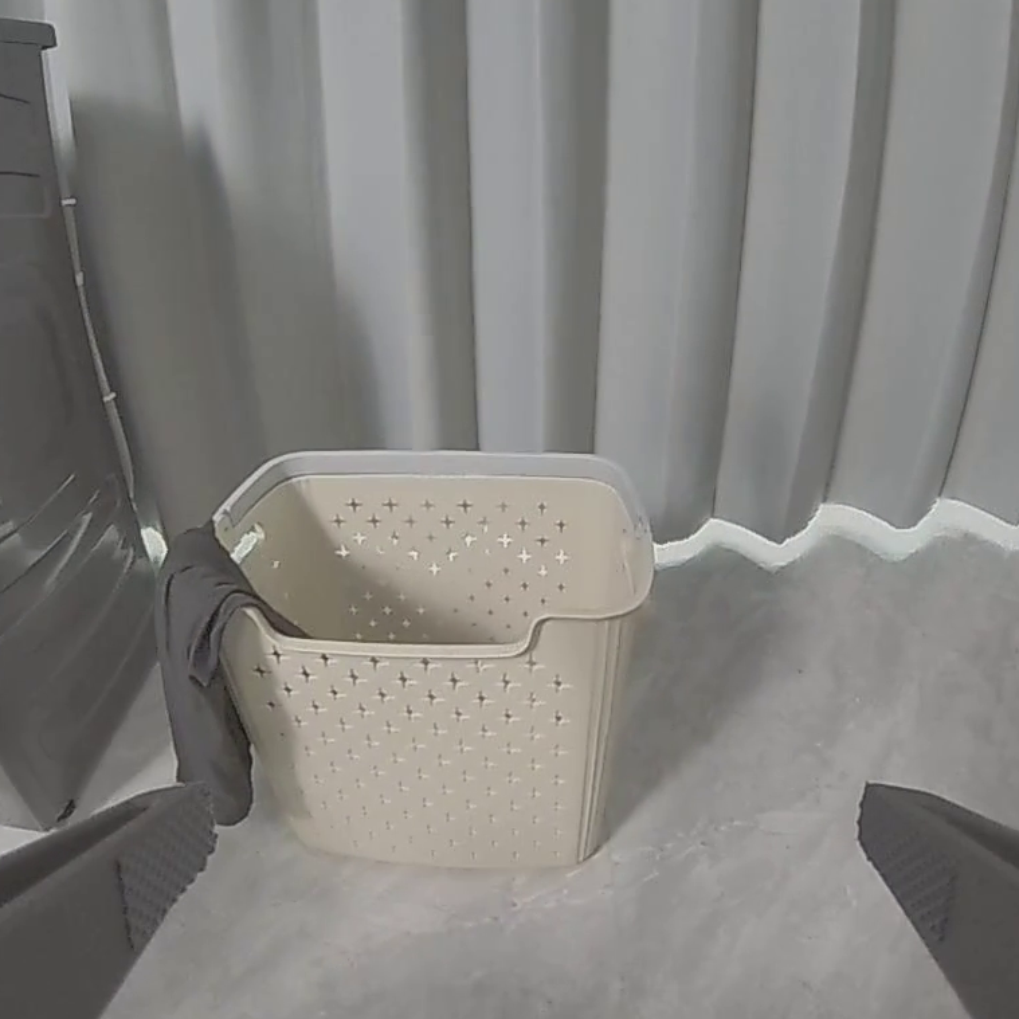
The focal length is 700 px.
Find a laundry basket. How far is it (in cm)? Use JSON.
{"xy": [438, 731], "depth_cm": 54.9}
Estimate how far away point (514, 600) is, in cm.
77.3
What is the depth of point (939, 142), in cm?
86.6
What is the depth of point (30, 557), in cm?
65.2
